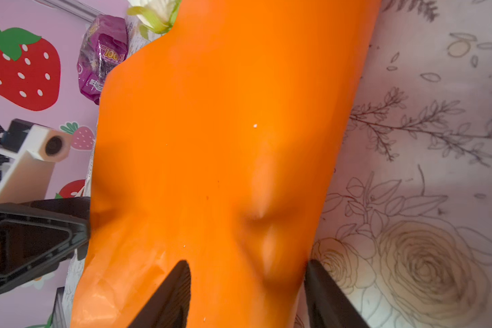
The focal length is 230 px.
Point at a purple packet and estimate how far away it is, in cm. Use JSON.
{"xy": [104, 48], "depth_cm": 48.3}
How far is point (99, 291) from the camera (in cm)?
21.8
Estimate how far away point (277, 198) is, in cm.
9.8
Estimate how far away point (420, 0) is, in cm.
11.5
